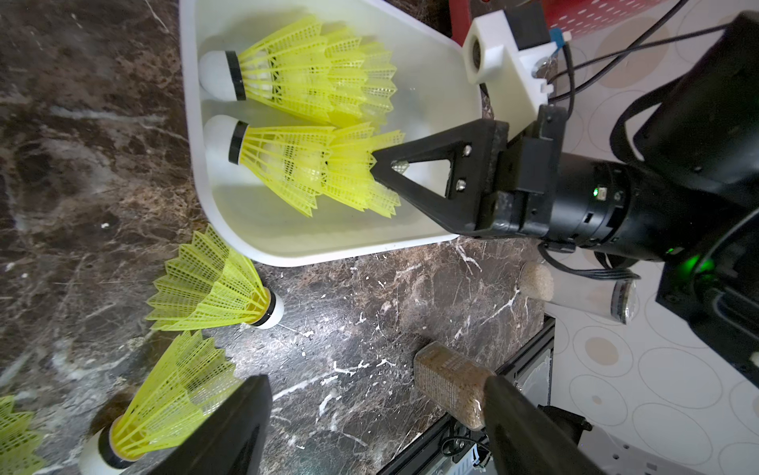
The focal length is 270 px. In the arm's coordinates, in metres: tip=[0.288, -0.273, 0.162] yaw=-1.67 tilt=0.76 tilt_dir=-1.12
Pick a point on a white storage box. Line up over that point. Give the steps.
White storage box: pixel (193, 135)
Where the gripper would land: (267, 298)
Gap right in the image ≈ -0.041 m
Gap up in the image ≈ 0.092 m
Image right, in the arm's axes = (cos(yaw), sin(yaw)) = (cos(-1.67), sin(-1.67)) = (-0.099, -0.995)
Image up, in the arm's axes = (-sin(yaw), cos(yaw)) = (0.995, -0.099)
Move = gap right · image right + gap up · image up = -0.041 · (-0.099, -0.995) + 0.092 · (0.995, -0.099) = (0.096, 0.032) m
Goal = tip + move = (0.288, -0.273) + (0.096, 0.032) = (0.384, -0.241) m
Distance to move = √(0.096² + 0.032²) = 0.101 m
Lined up already (within 0.02 m)? 0.101 ≥ 0.02, so no
